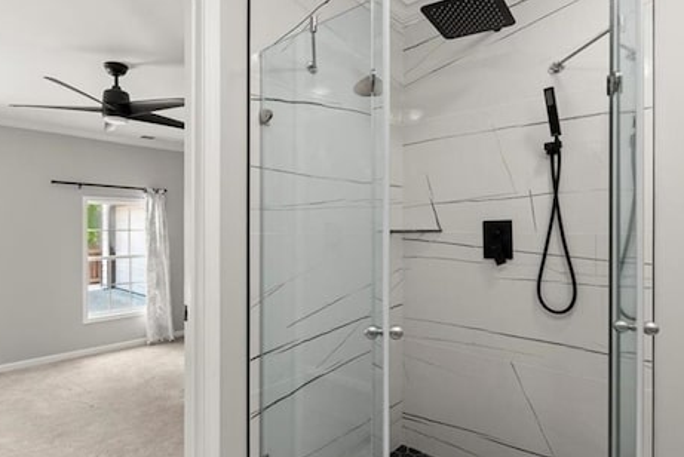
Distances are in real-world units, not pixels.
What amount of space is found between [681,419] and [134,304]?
18.0 ft

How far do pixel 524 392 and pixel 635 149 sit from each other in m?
1.26

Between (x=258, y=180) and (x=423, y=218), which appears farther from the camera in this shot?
(x=423, y=218)

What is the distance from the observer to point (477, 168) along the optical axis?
7.73ft

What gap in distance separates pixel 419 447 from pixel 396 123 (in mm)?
1783

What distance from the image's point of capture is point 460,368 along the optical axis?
2439mm

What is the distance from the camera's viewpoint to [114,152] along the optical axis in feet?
17.3

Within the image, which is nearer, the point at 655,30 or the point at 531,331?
the point at 655,30

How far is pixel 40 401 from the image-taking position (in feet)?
11.8

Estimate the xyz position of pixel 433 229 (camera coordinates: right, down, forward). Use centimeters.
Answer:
(48, 0, 250)

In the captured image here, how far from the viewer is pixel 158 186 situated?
18.8 ft

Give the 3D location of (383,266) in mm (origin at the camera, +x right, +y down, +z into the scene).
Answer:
(107, 100, 1246)

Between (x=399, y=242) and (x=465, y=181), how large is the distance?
1.63 ft

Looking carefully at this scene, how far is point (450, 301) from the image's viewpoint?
2460 mm

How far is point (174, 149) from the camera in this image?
231 inches

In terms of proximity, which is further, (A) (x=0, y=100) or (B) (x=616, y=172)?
(A) (x=0, y=100)

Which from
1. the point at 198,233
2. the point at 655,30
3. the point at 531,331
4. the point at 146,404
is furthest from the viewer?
the point at 146,404

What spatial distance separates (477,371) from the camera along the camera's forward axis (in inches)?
94.0

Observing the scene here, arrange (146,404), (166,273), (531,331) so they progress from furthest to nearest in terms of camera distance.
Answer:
(166,273), (146,404), (531,331)

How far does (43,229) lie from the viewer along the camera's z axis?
4637mm

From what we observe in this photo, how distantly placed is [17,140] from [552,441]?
5.13m

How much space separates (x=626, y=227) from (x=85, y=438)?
323cm

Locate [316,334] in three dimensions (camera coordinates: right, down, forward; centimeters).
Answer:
(-9, 37, 164)
